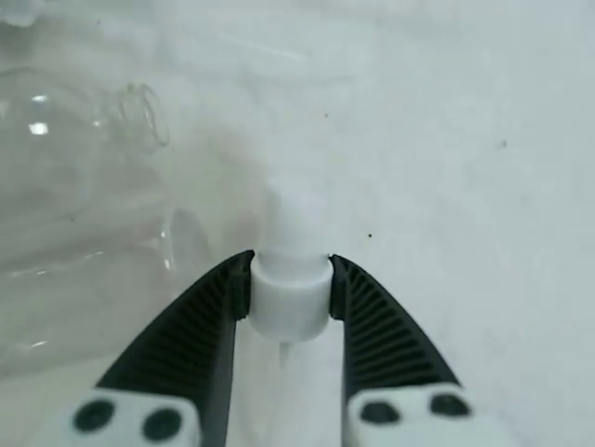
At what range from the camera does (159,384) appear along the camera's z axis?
0.273ft

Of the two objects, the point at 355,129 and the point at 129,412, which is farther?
the point at 355,129

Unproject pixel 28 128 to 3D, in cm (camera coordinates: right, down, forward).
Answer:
(-9.4, -3.2, 14.2)

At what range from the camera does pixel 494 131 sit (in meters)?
0.142

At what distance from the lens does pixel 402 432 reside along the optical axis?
69 mm

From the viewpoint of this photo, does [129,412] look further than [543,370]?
No

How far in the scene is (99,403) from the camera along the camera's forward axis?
0.246ft

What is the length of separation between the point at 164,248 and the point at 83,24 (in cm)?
7.8

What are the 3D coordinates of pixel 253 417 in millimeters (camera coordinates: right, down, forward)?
(-21, 74, 162)

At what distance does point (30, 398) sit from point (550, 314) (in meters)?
0.198

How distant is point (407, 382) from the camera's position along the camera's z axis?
0.084 meters

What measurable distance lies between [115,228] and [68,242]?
0.058ft

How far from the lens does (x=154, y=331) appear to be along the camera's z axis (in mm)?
97

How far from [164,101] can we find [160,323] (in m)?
0.077

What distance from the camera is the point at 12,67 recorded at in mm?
140

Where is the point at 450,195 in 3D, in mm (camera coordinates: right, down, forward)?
(50, -10, 146)

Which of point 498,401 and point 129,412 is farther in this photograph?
point 498,401

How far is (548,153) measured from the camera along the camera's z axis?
0.472ft

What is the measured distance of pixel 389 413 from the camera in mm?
75

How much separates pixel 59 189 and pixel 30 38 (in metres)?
0.050
